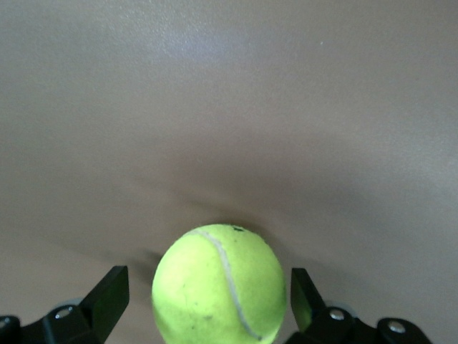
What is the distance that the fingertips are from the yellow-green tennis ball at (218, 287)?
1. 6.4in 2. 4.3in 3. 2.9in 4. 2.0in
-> 4
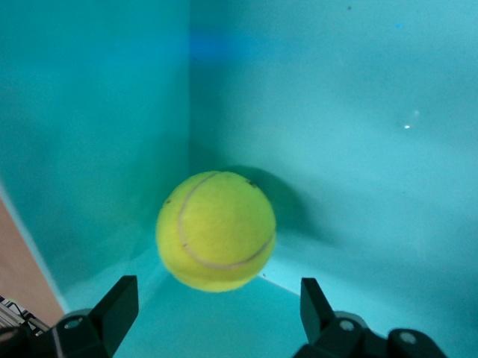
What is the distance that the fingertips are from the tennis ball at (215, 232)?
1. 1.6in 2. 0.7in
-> 1
